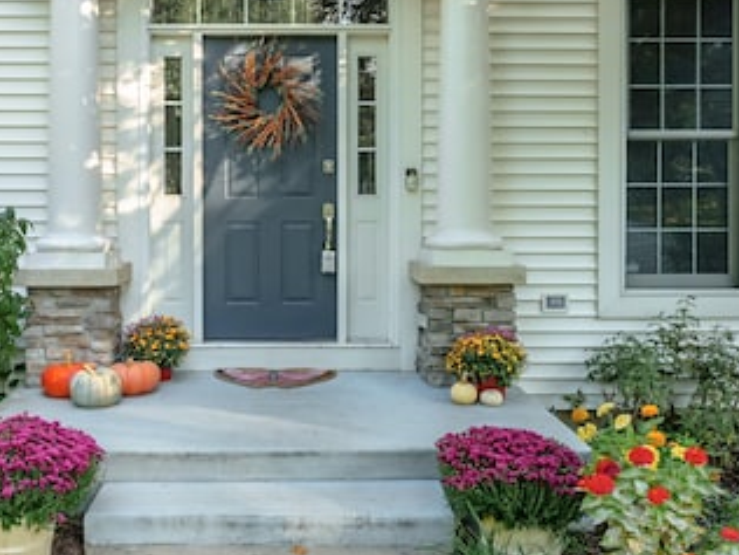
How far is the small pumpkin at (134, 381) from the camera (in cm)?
486.7
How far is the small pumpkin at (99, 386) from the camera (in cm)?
457.4
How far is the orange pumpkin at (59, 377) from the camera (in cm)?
474.6
